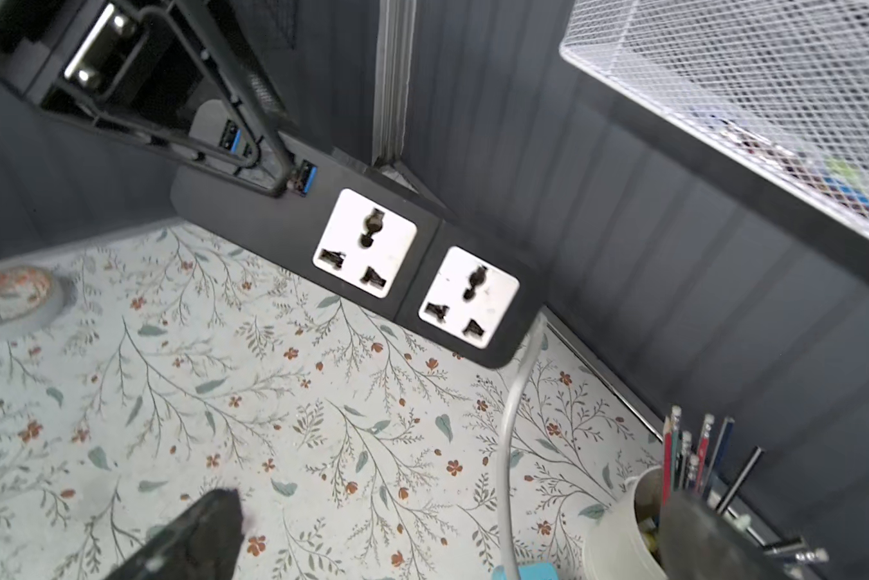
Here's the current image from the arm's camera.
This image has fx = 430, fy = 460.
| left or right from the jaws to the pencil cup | right |
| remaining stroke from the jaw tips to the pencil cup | 15.6 centimetres |
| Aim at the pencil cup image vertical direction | down |
